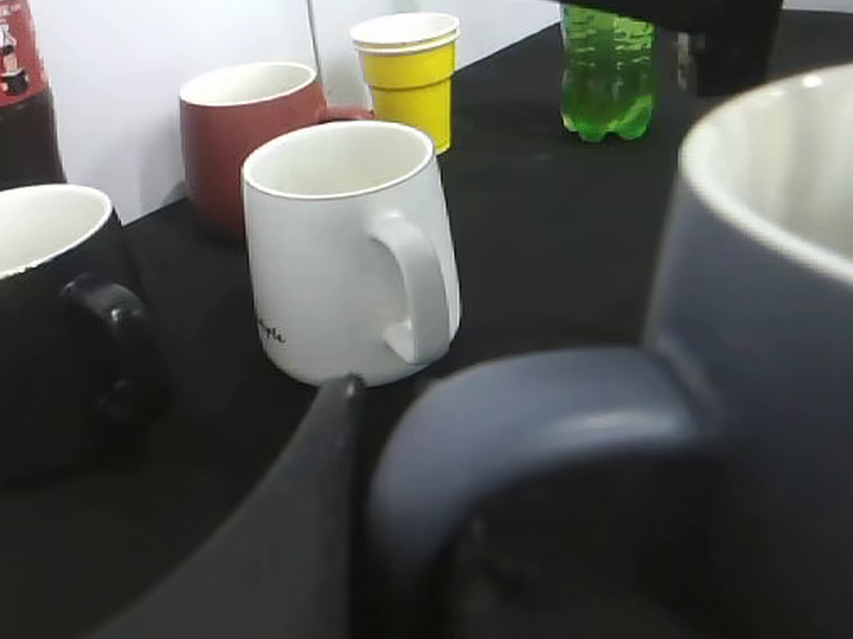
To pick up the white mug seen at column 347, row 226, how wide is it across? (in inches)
About 3.3 in, judging by the image.
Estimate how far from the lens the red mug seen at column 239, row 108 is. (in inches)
Estimated at 17.5 in.
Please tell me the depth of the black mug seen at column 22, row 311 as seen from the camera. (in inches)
Maybe 11.3 in.
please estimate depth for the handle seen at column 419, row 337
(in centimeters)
That's 29.6 cm.
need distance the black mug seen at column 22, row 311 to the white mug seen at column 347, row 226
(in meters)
The distance is about 0.117 m.
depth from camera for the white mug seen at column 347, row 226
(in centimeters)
The camera is 30.9 cm from the white mug seen at column 347, row 226.
